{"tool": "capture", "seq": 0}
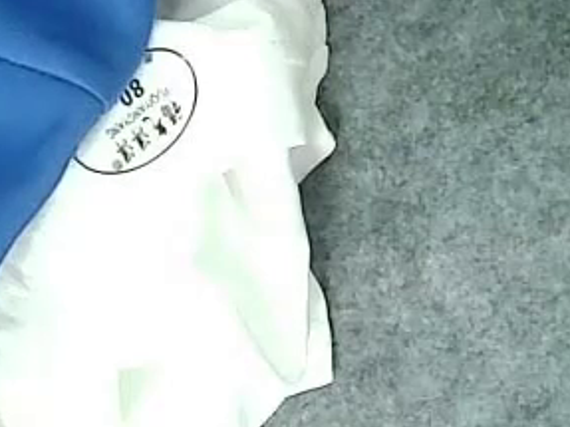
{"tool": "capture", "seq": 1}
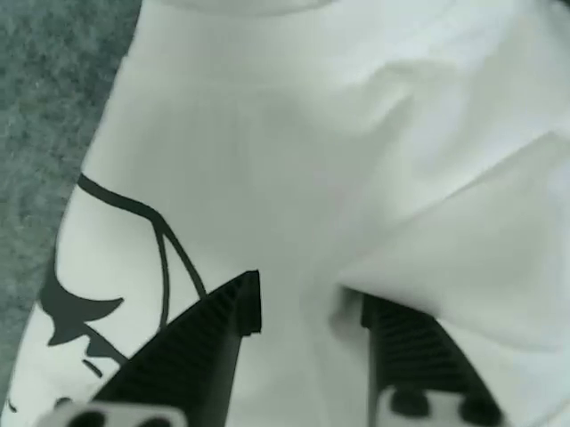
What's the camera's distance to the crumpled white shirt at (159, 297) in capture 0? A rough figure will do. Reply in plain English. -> The depth is 8 inches.
